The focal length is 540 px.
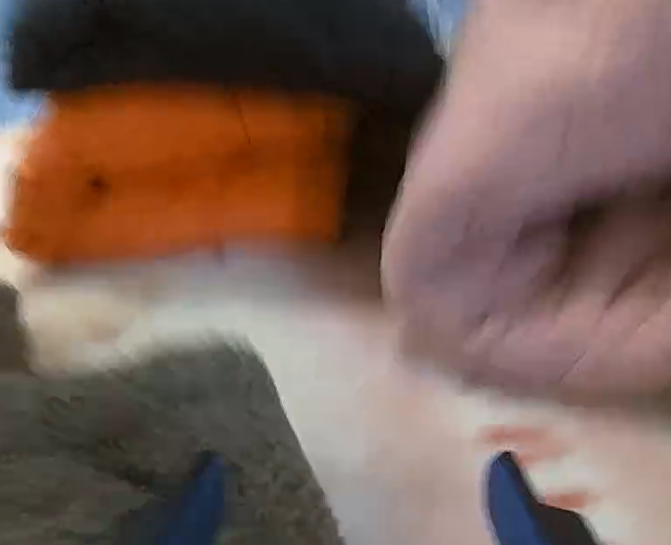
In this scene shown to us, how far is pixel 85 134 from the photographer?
0.264 metres

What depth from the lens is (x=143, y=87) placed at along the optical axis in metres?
0.259

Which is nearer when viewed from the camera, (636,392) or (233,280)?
(636,392)

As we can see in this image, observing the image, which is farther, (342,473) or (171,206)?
(171,206)

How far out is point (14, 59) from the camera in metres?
0.250

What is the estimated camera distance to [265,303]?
0.234m

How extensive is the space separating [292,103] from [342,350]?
5.27 inches

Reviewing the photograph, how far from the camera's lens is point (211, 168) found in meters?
0.276

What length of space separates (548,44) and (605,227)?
6.9cm

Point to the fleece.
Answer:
(18, 485)

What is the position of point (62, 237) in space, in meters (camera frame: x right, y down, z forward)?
(-0.150, -0.022, 0.268)

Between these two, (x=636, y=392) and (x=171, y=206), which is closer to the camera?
(x=636, y=392)

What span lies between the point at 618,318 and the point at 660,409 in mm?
38

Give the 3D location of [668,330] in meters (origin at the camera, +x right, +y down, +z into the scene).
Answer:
(0.111, 0.017, 0.153)

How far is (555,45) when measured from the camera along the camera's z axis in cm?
15.2

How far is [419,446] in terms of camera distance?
0.172m

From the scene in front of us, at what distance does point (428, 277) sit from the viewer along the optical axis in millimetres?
193

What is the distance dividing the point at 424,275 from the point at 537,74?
8.2cm
